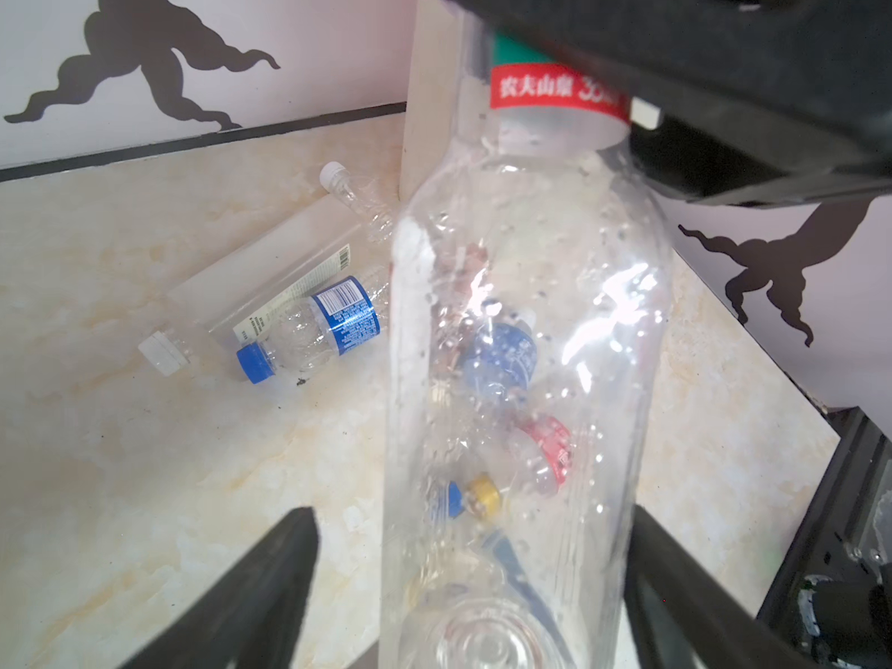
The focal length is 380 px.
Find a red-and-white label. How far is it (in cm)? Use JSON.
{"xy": [551, 85], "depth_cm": 6.9}
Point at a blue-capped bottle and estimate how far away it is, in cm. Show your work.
Pixel: (326, 323)
Endpoints: (303, 298), (335, 356)
Size in pixels = sqrt((335 - 303)^2 + (356 - 298)^2) = 66 px
True size: about 5.5 cm
Distance from the camera = focal length * true size / size in pixels = 380 * 5.5 / 66 = 31.7 cm
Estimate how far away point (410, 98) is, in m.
0.367
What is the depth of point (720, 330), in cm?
54.5
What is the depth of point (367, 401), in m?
0.352
